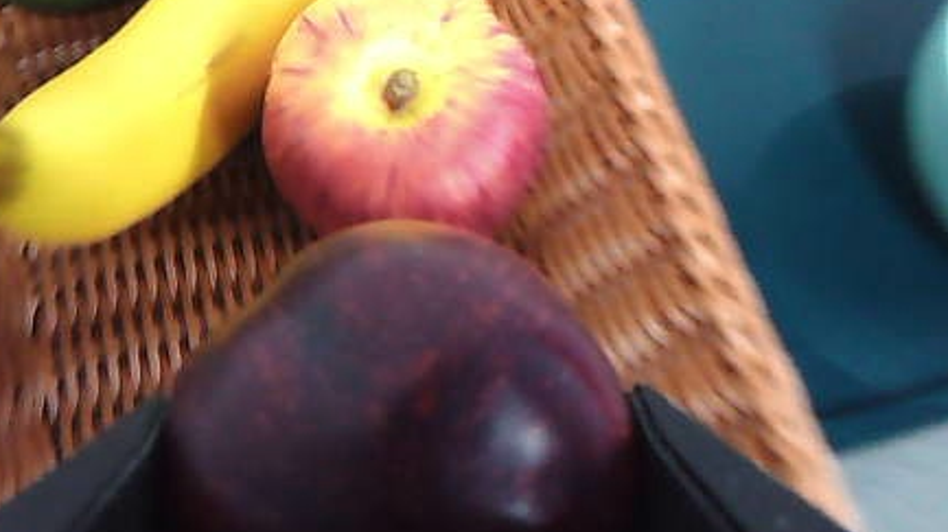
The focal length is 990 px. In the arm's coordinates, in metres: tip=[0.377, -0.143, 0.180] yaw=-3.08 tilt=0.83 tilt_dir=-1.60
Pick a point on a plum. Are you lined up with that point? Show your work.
Plum: at (403, 463)
Going straight down, the gripper lands at: (412, 419)
Error right in the image: about -0.003 m
Error up in the image: about -0.010 m
Image right, in the arm's axes = (cos(yaw), sin(yaw)) = (cos(-3.08), sin(-3.08)) = (-0.998, -0.062)
Image up, in the arm's axes = (-sin(yaw), cos(yaw)) = (0.062, -0.998)
Move = error right * image right + error up * image up = -0.003 * (-0.998, -0.062) + (-0.010) * (0.062, -0.998) = (0.002, 0.010) m
Goal = tip + move = (0.377, -0.143) + (0.002, 0.010) = (0.379, -0.133) m
Distance to move = sqrt(0.002^2 + 0.010^2) = 0.010 m
Lined up (within 0.02 m)? 0.010 < 0.02, so yes
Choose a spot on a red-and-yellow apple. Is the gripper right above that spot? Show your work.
Red-and-yellow apple: at (403, 99)
Going straight down, the gripper lands at: (412, 419)
Error right in the image: about 0.006 m
Error up in the image: about 0.089 m
Image right, in the arm's axes = (cos(yaw), sin(yaw)) = (cos(-3.08), sin(-3.08)) = (-0.998, -0.062)
Image up, in the arm's axes = (-sin(yaw), cos(yaw)) = (0.062, -0.998)
Move = error right * image right + error up * image up = 0.006 * (-0.998, -0.062) + 0.089 * (0.062, -0.998) = (0.000, -0.089) m
Goal = tip + move = (0.377, -0.143) + (0.000, -0.089) = (0.377, -0.232) m
Distance to move = sqrt(0.000^2 + (-0.089)^2) = 0.089 m
Lined up (within 0.02 m)? 0.089 >= 0.02, so no
